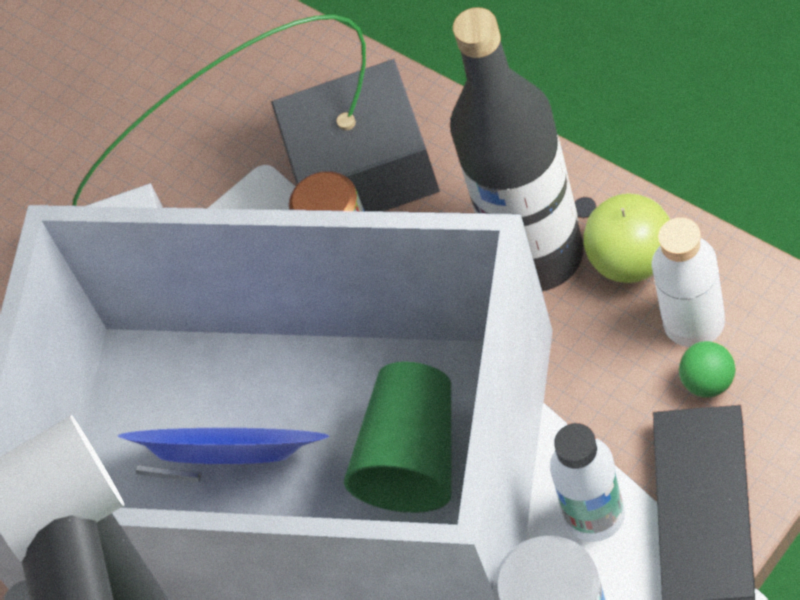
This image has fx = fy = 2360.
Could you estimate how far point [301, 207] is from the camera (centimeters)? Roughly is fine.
About 178 centimetres

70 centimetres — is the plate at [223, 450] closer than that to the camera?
Nope

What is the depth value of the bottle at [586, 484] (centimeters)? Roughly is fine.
About 167 centimetres

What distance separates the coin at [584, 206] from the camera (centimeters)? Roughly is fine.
About 189 centimetres

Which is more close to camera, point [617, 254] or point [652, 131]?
Point [617, 254]

